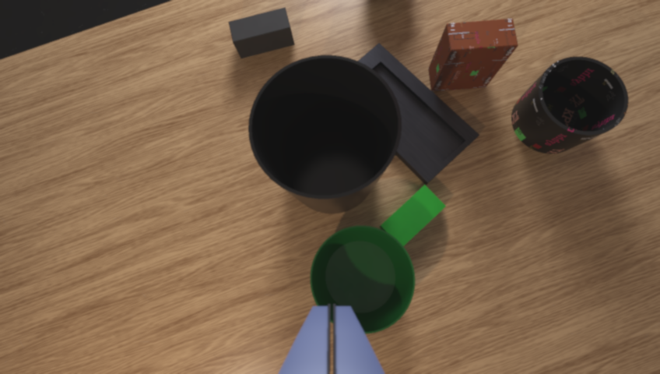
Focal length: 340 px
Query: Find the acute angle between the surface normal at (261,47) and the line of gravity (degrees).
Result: 90°
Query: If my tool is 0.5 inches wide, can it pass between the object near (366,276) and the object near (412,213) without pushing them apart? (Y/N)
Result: N
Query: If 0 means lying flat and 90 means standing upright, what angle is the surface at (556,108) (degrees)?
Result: 0°
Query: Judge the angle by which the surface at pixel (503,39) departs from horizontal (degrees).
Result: 0°
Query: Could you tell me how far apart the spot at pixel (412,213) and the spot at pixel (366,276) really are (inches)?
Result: 3.5 inches
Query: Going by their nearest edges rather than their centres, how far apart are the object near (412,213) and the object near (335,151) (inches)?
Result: 1.3 inches
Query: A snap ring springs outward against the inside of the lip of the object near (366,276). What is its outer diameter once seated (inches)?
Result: 3.9 inches
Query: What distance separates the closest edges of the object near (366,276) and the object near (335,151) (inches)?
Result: 0.8 inches
